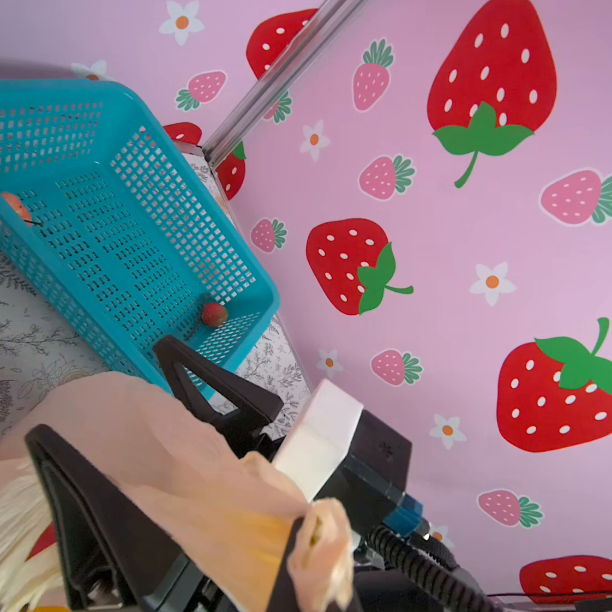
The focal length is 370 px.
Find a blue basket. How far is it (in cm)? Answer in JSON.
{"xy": [33, 90], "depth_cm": 38.1}
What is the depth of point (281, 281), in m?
0.780
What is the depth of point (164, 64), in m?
0.556
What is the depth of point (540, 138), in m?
0.504
